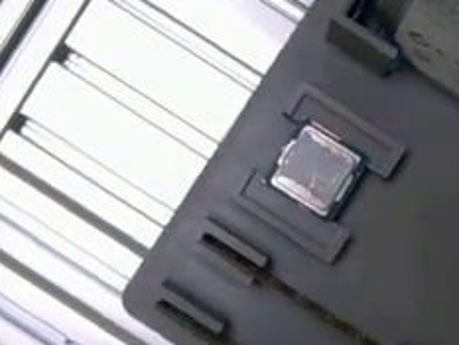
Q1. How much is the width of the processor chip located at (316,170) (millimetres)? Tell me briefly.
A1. 35 mm

